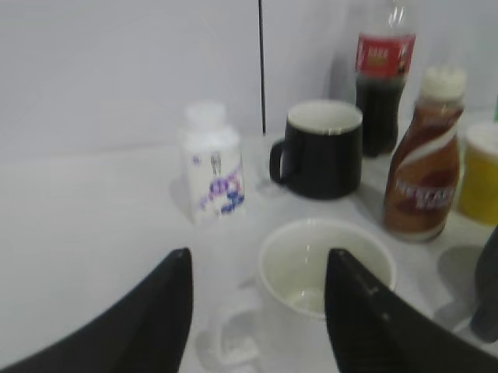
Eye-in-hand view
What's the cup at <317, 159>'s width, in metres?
0.098 metres
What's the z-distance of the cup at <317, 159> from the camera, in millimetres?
401 millimetres
